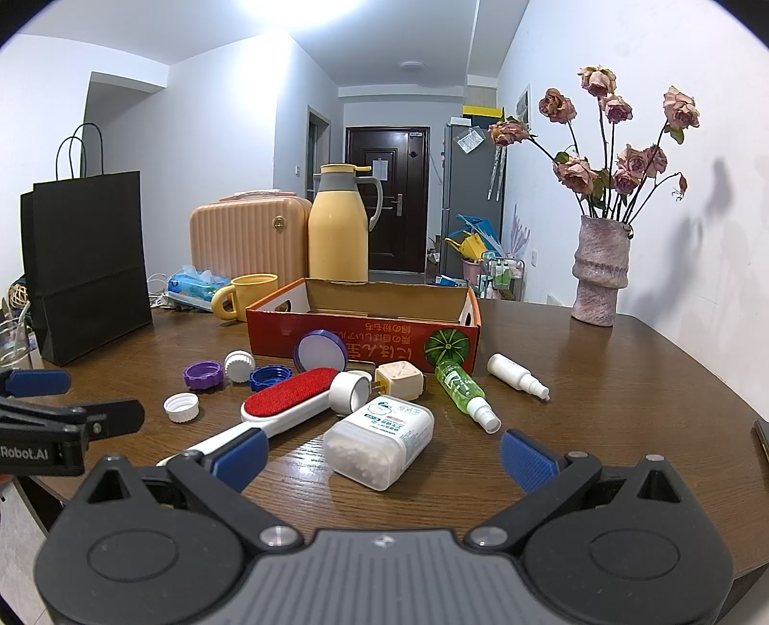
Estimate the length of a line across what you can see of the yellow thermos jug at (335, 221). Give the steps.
Actual span ≈ 14.9 cm
Edge pixels: (309, 218), (374, 227)
Span in pixels = √((374 − 309)² + (227 − 218)²) = 66 px
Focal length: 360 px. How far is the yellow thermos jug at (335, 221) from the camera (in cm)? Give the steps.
Distance = focal length × actual span ÷ span in pixels = 360 × 14.9 ÷ 66 = 81.3 cm
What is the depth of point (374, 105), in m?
4.188
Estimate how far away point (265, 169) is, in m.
2.691
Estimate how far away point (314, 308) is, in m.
0.713
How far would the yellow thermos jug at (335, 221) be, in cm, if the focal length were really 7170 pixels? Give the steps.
Distance = focal length × actual span ÷ span in pixels = 7170 × 14.9 ÷ 66 = 1618.7 cm
